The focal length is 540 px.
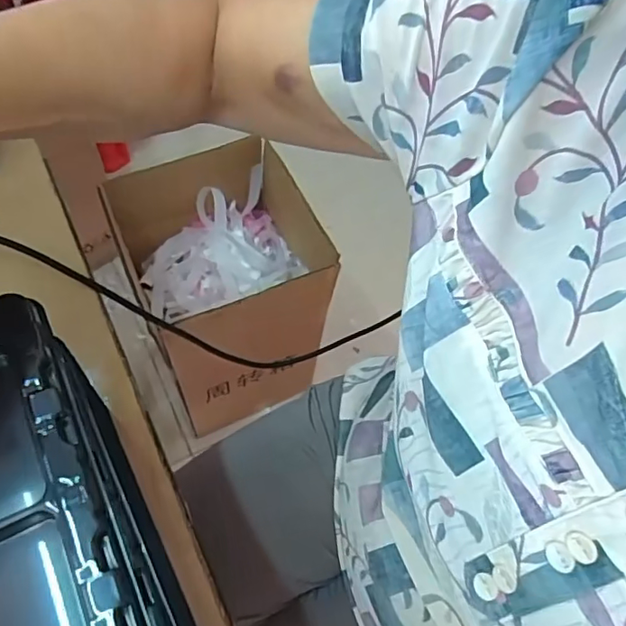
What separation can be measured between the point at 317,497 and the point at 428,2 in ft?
1.275

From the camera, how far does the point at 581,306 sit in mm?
221

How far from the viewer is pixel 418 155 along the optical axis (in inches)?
10.94

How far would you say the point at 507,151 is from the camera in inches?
9.12

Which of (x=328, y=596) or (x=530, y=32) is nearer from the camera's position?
(x=530, y=32)

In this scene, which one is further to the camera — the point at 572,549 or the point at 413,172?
the point at 413,172

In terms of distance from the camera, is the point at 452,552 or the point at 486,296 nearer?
the point at 486,296

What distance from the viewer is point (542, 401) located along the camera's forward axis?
238 millimetres

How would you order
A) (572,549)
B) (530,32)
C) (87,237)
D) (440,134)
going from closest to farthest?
(530,32) → (572,549) → (440,134) → (87,237)

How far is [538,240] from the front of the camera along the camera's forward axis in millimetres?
248

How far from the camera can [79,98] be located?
10.57 inches

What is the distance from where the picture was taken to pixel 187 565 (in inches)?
12.59

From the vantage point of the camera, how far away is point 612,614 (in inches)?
8.93

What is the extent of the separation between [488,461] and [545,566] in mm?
50

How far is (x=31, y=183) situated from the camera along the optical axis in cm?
43.4

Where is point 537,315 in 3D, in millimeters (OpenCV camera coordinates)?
(100, 1, 247)

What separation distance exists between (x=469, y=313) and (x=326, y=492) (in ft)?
0.905

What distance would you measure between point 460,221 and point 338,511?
0.302m

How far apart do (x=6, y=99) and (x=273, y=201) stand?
0.696 meters

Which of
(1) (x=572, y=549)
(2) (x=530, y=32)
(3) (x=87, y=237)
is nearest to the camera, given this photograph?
(2) (x=530, y=32)

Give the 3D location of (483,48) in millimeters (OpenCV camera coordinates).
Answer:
(74, -115, 238)

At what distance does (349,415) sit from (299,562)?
135mm

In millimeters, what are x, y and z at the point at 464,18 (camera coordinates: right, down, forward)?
(66, -128, 237)
